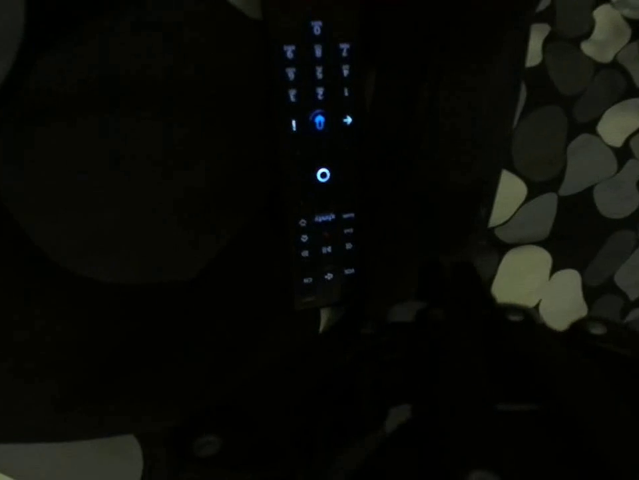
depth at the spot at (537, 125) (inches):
13.0
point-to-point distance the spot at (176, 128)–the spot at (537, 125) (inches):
10.0
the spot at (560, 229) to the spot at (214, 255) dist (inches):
11.3
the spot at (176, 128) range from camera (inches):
7.1
